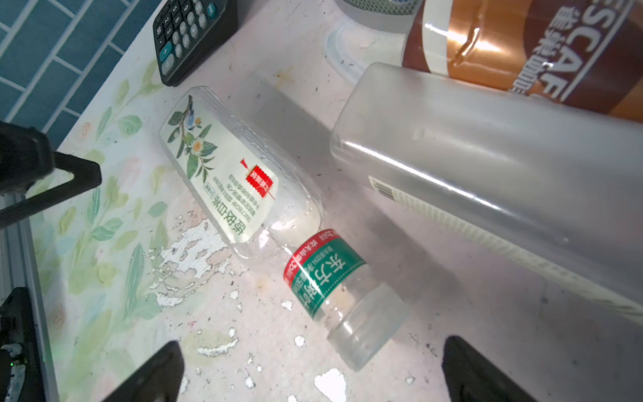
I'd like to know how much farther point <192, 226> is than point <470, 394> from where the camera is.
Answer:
~6.4 inches
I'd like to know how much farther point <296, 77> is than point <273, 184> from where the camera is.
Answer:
~3.7 inches
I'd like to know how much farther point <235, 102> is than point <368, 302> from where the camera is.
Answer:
~5.5 inches
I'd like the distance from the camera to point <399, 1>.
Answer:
~7.1 inches
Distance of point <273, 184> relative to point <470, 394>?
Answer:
~4.4 inches
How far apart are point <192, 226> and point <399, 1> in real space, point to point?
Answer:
~9.3 inches
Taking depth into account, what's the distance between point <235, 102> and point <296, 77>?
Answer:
~2.7 inches
